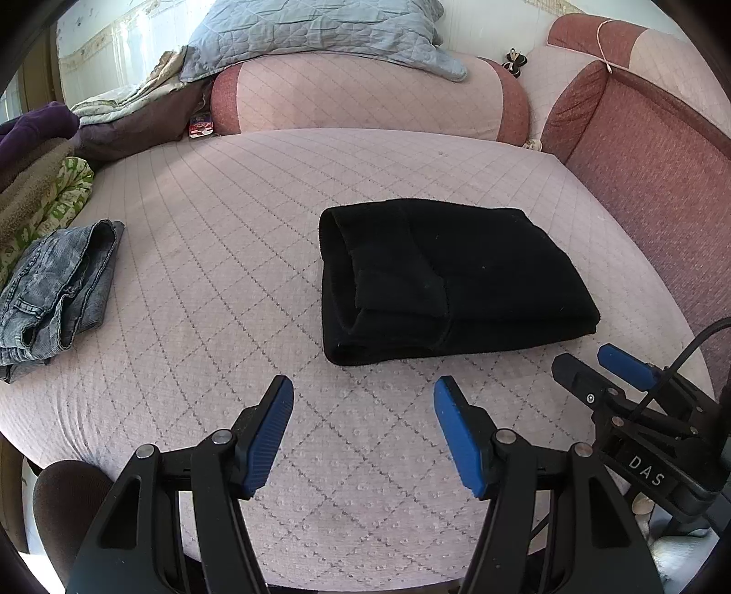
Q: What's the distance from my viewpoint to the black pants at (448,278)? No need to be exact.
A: The depth is 17 centimetres.
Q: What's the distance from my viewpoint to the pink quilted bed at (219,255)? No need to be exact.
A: The depth is 25 centimetres.
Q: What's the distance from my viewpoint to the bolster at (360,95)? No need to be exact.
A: The depth is 49 centimetres.
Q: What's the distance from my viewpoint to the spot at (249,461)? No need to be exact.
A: The depth is 7 centimetres.
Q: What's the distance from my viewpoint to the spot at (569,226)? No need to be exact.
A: The depth is 32 centimetres.
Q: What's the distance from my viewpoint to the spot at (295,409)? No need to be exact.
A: The depth is 17 centimetres.
